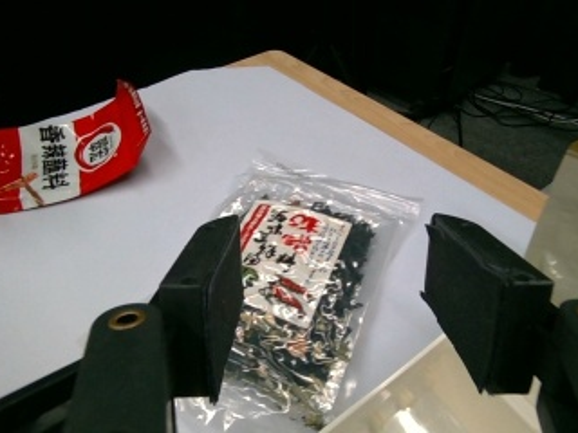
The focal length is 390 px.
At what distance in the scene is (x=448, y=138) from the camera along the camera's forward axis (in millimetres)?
1639

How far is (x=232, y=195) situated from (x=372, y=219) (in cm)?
15.1

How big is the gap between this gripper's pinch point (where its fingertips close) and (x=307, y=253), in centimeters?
23.4

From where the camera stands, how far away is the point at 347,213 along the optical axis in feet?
1.27

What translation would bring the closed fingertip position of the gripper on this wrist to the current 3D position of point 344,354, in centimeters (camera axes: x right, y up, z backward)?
(2.9, -9.5, -17.6)

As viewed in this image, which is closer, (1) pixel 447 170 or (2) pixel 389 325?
(2) pixel 389 325

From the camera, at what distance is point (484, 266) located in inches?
2.88

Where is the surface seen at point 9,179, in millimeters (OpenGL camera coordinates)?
(-307, 41, -440)

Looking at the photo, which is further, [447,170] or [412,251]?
[447,170]

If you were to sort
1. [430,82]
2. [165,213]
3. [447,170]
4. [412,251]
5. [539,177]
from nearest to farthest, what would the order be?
[412,251]
[165,213]
[447,170]
[539,177]
[430,82]

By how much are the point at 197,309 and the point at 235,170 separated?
40.3 cm

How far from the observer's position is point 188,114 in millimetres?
549

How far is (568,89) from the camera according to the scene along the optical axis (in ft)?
5.95

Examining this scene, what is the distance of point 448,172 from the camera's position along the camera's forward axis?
45.2cm

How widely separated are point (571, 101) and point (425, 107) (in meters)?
0.73

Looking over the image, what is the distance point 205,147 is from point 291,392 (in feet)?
1.07

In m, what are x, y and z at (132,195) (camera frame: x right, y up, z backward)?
(-0.171, 0.023, -0.437)

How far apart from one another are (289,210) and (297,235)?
35mm

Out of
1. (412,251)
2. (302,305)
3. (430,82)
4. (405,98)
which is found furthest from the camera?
(405,98)

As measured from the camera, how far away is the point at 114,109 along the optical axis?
1.695 feet

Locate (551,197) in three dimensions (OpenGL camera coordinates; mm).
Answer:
(161, 12, -234)

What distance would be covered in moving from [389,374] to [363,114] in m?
0.39

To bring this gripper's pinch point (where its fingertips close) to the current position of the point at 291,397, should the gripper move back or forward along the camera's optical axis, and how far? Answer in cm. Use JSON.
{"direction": "forward", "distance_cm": 15.5}

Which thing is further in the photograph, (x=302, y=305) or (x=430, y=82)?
(x=430, y=82)

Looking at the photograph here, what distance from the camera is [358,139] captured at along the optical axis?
0.50m

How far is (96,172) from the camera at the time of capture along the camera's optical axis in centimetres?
45.5

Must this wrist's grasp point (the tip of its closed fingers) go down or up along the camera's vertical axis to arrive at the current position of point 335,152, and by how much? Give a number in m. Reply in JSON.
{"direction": "up", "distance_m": 0.086}
